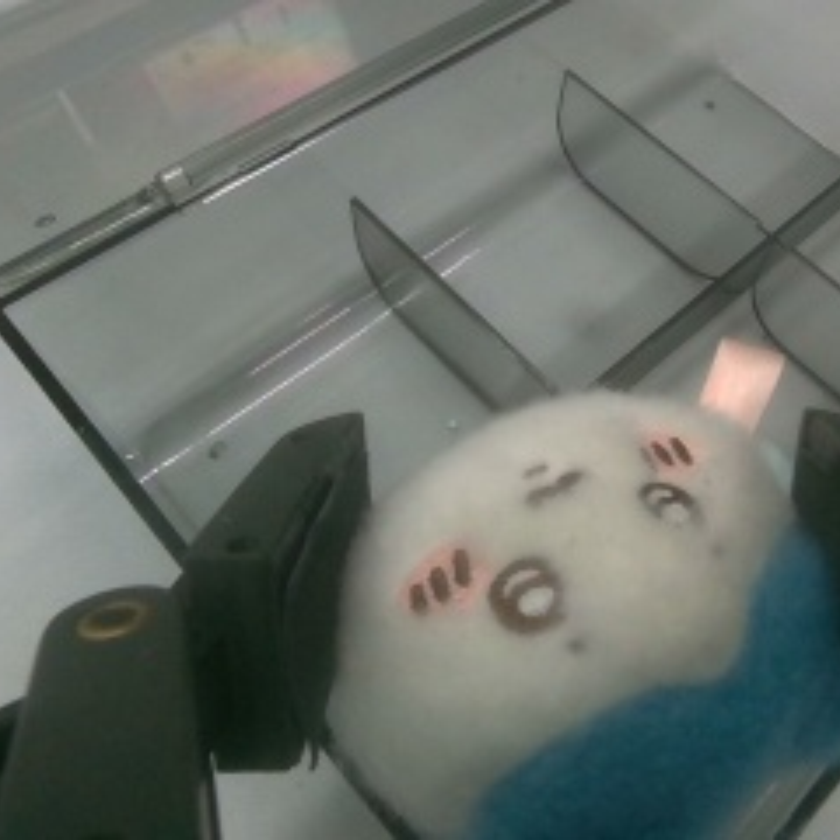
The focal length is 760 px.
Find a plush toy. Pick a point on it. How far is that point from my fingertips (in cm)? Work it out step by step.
Where the fingertips would meet: pixel (572, 470), depth ≈ 11.4 cm
Plush toy: pixel (596, 673), depth ≈ 6.6 cm
Forward = object depth − fingertip depth = 6.6 − 11.4 = -4.8 cm
Right of the fingertips ≈ -0.2 cm
Down from the fingertips ≈ 1.5 cm
Straight-line distance = √(forward² + right² + down²) = √((-4.8)² + (-0.2)² + 1.5²) = 5.0 cm
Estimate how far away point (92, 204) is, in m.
0.171
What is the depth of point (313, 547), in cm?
7.0
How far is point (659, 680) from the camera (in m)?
0.067
